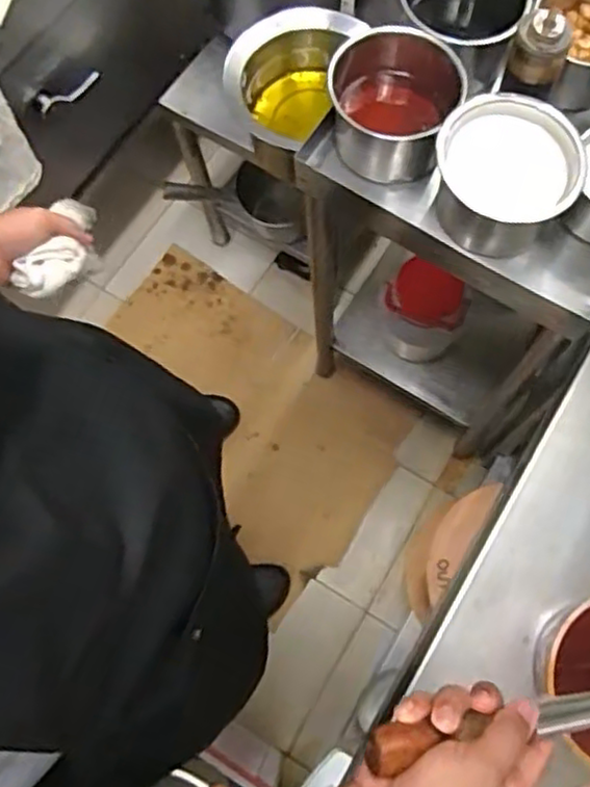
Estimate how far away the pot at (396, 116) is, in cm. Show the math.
Endpoints: (396, 27), (396, 187)
Physical size ~ 19.0 cm
Size in the image = 187 - 27 = 160 px
Focal length ~ 700 px
Distance = focal length * physical size / size in the image = 700 * 19.0 / 160 = 83.1 cm
